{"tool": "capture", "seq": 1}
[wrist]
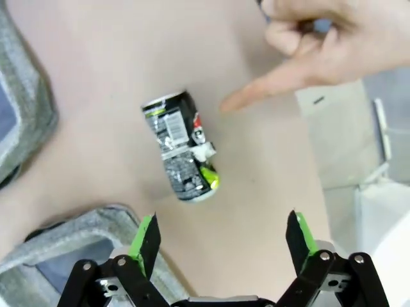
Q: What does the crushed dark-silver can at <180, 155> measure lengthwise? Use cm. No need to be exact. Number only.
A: 11
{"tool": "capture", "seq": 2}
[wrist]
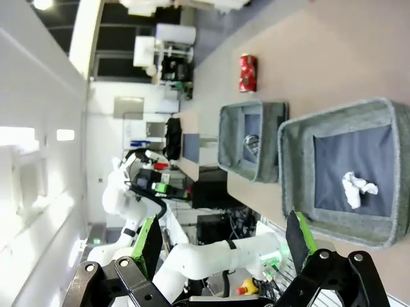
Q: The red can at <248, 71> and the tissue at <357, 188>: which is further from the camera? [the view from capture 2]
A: red can
